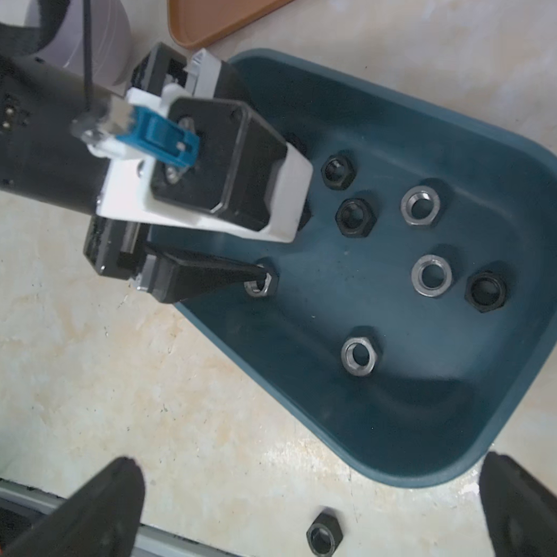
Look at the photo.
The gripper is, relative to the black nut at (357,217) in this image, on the left.
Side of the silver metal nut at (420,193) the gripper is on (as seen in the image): left
